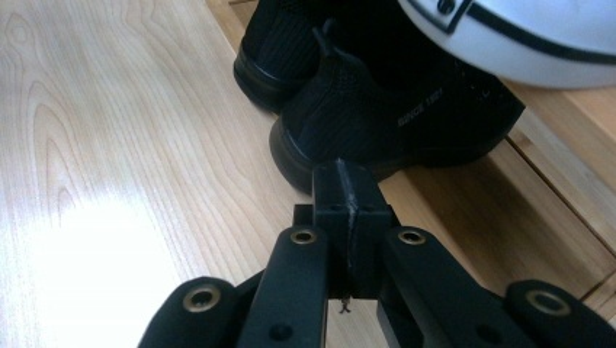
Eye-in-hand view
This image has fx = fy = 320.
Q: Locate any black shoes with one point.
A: [378, 102]
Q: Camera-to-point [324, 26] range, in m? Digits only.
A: 0.173
